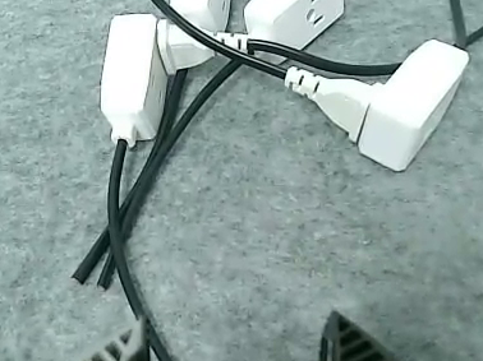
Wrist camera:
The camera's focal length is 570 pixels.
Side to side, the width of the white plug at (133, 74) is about 1 in.
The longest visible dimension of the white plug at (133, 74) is 2 in.
